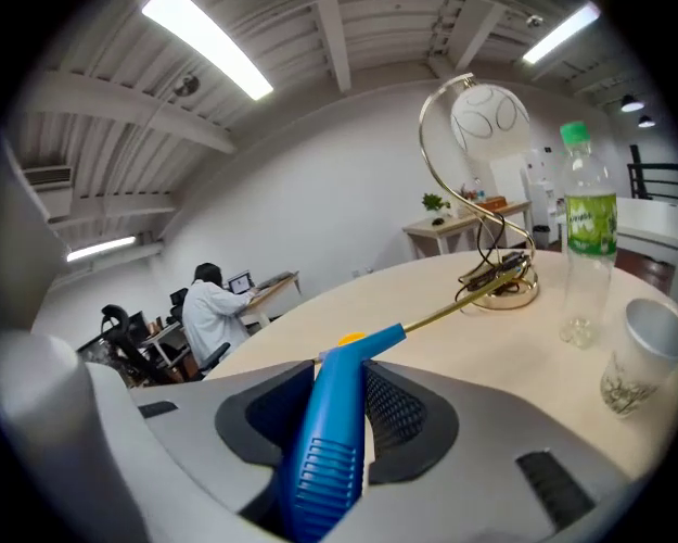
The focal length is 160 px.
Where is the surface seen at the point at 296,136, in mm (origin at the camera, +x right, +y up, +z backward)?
(-570, 1819, -1811)

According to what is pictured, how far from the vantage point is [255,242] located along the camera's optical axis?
234.0 centimetres

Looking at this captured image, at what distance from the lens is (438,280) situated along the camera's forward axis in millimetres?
431

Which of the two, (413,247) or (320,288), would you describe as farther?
(320,288)

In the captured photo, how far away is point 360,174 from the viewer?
1902 millimetres

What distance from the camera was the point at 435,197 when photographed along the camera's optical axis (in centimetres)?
150.3

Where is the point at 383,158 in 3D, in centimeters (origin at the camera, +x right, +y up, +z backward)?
(56.0, 144.2, -180.5)

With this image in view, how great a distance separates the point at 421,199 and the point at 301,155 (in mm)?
1685

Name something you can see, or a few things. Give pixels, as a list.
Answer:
- blue handle [333,429]

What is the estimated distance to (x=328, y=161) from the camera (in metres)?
1.89

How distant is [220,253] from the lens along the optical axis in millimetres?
2463

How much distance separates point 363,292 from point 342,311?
111 mm

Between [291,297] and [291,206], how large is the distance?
1375mm

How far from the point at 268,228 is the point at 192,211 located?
1671 mm

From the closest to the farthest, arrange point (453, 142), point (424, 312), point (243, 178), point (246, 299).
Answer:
point (424, 312) < point (246, 299) < point (453, 142) < point (243, 178)

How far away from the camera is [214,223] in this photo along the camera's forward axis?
90.80 inches

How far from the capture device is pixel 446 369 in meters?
0.19

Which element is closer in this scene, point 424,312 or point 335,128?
point 424,312
